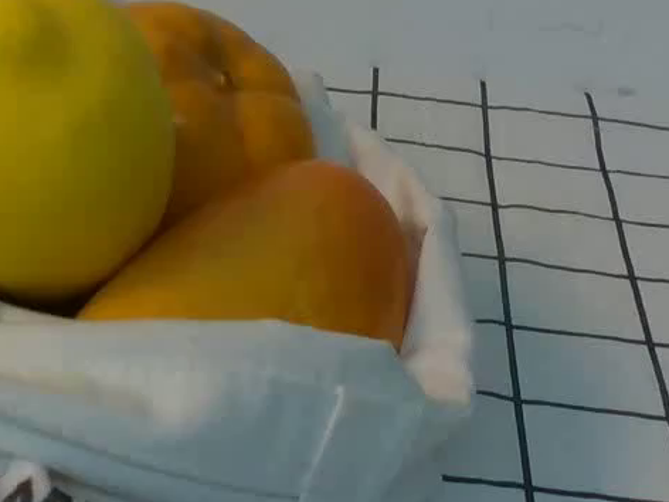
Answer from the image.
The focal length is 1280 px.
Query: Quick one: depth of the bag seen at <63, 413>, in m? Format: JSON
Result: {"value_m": 0.265}
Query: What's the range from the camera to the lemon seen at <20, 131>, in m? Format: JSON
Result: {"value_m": 0.275}
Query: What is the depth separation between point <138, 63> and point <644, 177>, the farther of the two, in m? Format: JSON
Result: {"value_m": 0.218}
